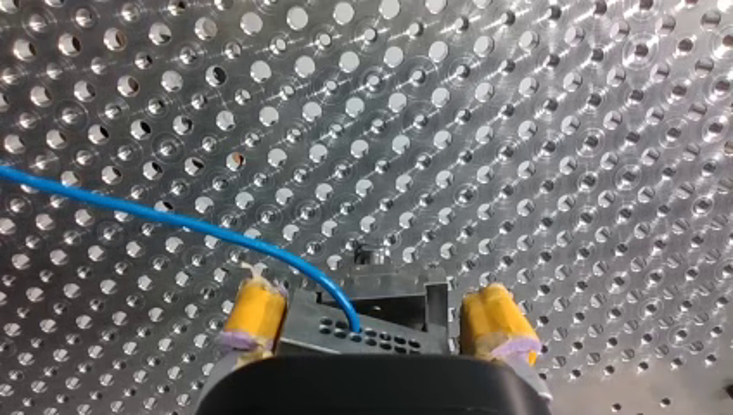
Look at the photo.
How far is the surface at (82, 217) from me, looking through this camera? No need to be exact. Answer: 260 mm
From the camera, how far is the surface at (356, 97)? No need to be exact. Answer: 240 mm
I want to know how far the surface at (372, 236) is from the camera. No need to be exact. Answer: 269 mm
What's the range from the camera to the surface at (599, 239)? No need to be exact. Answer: 273 mm
